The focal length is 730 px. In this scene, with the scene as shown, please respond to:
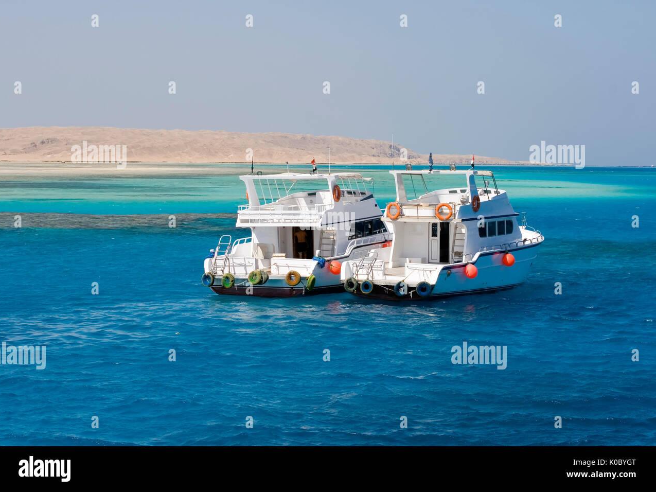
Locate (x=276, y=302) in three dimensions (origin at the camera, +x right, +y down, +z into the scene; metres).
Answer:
(-2.06, 2.26, 29.09)

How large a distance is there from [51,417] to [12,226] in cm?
4462

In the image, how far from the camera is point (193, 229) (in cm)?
5789

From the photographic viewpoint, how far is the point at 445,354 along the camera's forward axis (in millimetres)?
21926

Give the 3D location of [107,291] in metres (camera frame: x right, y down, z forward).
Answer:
(-9.63, 1.99, 31.74)

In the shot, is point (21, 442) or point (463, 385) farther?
point (463, 385)

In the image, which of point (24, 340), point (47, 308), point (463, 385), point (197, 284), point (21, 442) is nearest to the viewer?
point (21, 442)

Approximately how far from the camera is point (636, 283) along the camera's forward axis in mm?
33578

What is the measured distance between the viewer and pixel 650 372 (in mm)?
20166

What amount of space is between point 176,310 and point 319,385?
34.3 ft

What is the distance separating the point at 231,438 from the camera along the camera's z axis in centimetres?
1577

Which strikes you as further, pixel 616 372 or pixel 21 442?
pixel 616 372

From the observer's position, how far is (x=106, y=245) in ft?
155

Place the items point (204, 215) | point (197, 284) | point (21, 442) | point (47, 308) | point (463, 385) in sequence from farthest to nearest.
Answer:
point (204, 215), point (197, 284), point (47, 308), point (463, 385), point (21, 442)

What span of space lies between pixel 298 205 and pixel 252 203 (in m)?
2.17

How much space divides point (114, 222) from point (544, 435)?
52917 mm

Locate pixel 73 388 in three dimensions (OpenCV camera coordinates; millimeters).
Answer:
(-6634, 3713, 18946)

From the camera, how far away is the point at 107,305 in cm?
2885

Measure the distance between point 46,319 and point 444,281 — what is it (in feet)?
48.5

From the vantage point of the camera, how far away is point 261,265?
98.3ft

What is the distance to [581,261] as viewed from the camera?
134 feet

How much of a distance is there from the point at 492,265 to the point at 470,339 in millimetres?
6568

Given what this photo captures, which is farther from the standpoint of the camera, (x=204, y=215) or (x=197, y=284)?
(x=204, y=215)
